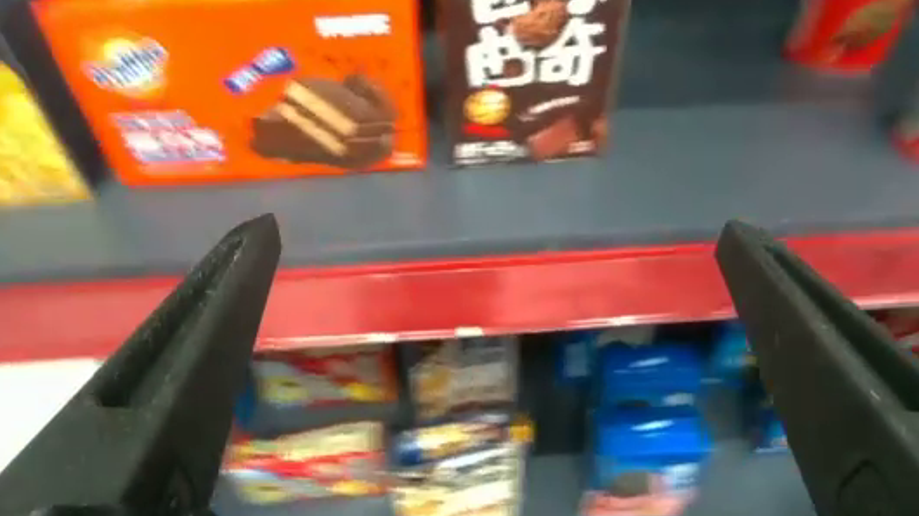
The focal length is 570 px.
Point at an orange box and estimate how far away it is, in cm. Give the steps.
Position in the image: (243, 77)
Edge pixels: (69, 86), (420, 67)
Size in the image = √((420 − 69)² + (86 − 67)²) = 352 px
True size ≈ 18.7 cm
Depth = focal length × true size / size in the image = 570 × 18.7 / 352 = 30.3 cm
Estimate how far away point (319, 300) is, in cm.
29.5
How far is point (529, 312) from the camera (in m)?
0.299
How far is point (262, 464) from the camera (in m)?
0.600
